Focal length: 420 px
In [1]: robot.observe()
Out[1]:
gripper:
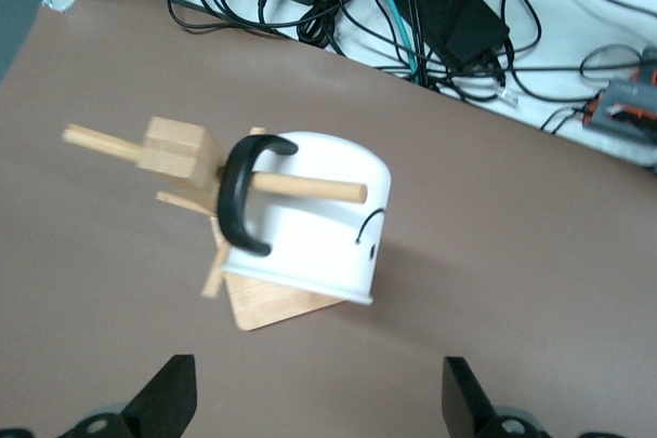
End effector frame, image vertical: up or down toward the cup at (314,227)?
Up.

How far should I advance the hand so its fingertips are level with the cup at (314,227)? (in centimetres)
6.6 centimetres.

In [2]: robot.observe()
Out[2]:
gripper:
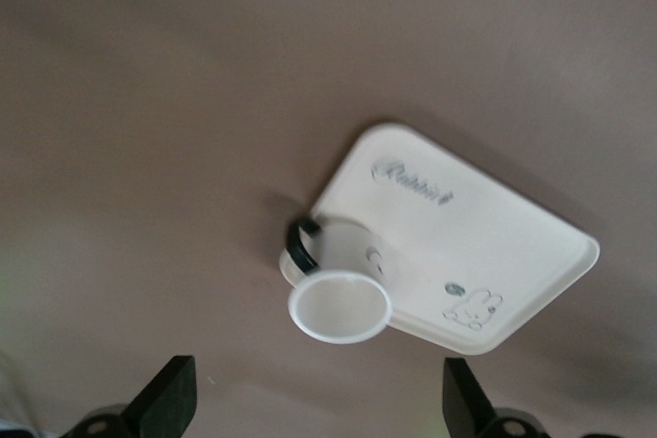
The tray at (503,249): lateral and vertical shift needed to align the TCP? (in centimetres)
Right 18.7 centimetres, up 0.4 centimetres.

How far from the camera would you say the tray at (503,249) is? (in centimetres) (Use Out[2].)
46.8 centimetres.

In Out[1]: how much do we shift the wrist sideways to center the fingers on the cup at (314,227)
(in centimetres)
Left 0.6 centimetres.

